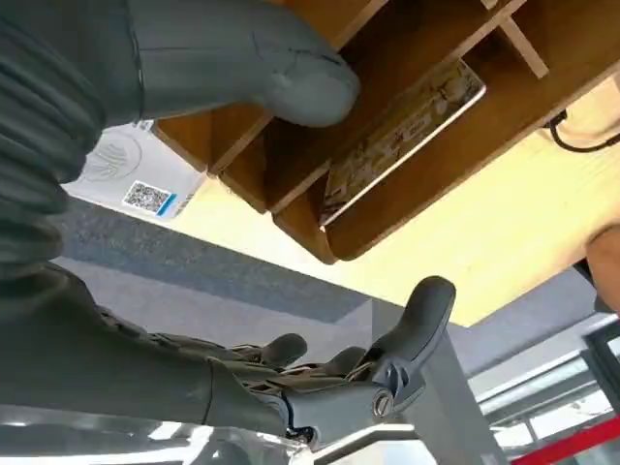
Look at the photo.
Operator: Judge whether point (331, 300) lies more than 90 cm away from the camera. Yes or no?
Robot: yes
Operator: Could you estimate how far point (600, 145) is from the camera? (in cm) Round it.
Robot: approximately 33 cm
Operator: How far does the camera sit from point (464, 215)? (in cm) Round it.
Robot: approximately 38 cm
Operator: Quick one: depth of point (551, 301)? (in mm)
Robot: approximately 2519 mm
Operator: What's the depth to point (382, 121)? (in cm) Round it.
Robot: approximately 13 cm
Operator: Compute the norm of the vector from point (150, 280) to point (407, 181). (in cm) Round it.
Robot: approximately 166 cm
